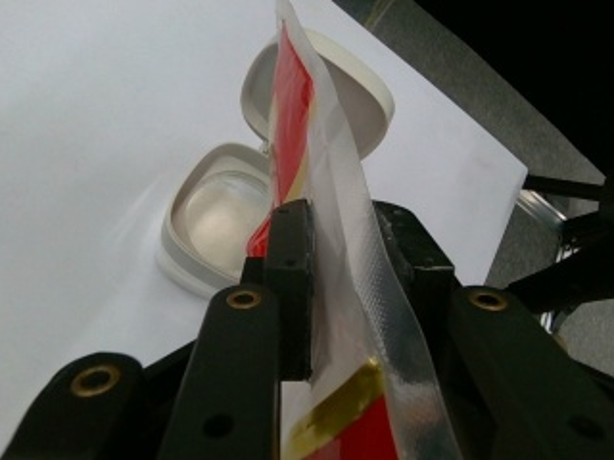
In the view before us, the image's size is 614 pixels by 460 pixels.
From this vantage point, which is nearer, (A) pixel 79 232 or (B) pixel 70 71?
(A) pixel 79 232

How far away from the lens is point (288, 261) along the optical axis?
0.08 m

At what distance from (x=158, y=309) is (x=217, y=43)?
0.780 ft

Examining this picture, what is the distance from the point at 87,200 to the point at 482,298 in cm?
29.2

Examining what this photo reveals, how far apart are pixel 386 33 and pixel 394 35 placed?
27 mm

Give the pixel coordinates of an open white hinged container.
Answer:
(221, 217)

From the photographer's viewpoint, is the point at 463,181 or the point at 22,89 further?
the point at 463,181

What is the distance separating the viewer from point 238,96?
36.4 centimetres

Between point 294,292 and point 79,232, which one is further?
point 79,232

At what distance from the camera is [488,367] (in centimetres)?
6.3

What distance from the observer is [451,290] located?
0.08 metres

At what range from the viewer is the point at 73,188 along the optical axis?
29.4cm

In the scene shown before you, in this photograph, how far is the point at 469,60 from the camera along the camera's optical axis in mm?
1409

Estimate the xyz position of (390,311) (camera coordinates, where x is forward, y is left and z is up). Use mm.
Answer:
(73, -15, -14)

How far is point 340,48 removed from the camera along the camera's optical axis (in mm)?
187

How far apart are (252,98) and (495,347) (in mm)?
197

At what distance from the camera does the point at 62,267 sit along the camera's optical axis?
27.9cm

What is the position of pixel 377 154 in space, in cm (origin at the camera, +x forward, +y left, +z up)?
(40.7, -6.8, 7.4)
